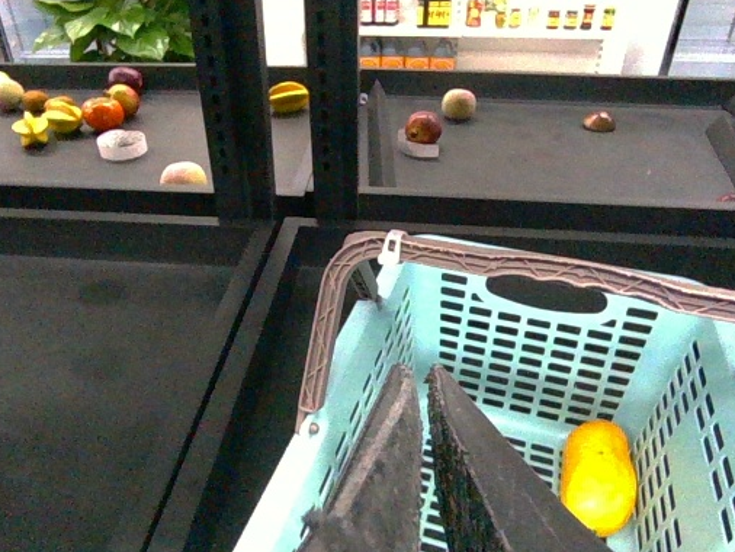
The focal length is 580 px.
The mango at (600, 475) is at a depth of 49.6 cm.
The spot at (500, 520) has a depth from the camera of 6.2 cm.
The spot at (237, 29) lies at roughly 71.8 cm from the camera.
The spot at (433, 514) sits 8.8 cm from the camera.
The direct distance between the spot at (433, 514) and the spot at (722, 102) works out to 172.9 cm.
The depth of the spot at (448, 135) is 131.5 cm.
